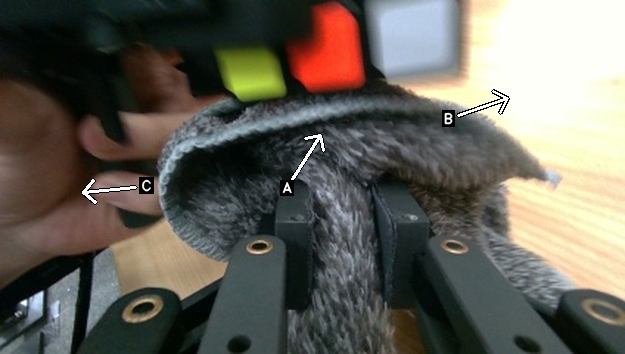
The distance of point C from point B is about 0.282 m.
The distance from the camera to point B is 0.247 m.
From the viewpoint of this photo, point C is 0.138 m away.
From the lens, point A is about 0.085 m away.
